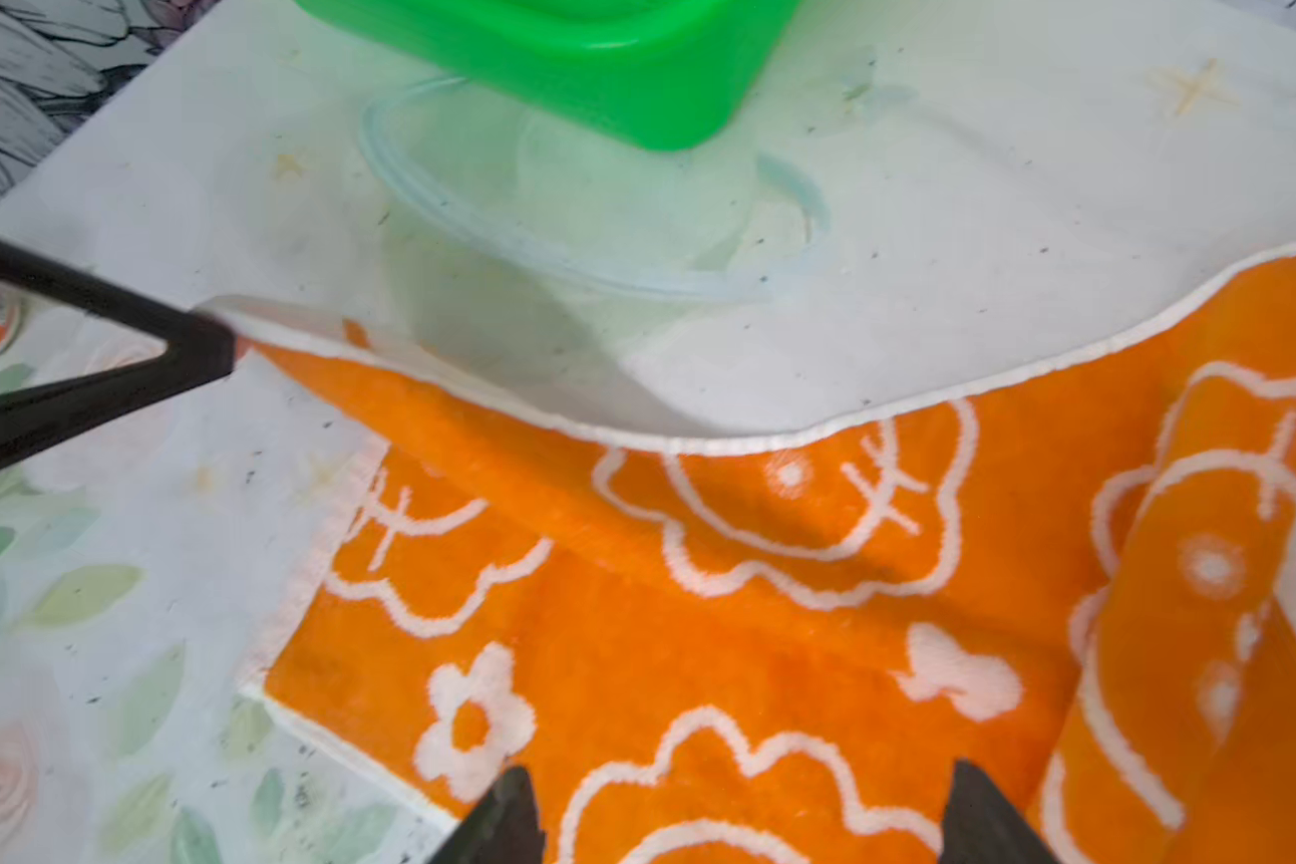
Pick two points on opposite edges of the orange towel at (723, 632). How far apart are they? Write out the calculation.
Actual size: about 37.2 cm
Edges: (278, 654), (1277, 606)
Size in the image = sqrt((1277 - 278)^2 + (654 - 606)^2) = 1000 px
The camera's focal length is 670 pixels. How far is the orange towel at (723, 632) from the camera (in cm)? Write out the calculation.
Distance = focal length * actual size / size in the image = 670 * 37.2 / 1000 = 24.9 cm
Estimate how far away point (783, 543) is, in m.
0.27
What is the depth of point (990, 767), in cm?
23.1
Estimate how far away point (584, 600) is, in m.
0.27
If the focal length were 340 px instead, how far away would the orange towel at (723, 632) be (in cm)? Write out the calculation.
Distance = focal length * actual size / size in the image = 340 * 37.2 / 1000 = 12.6 cm
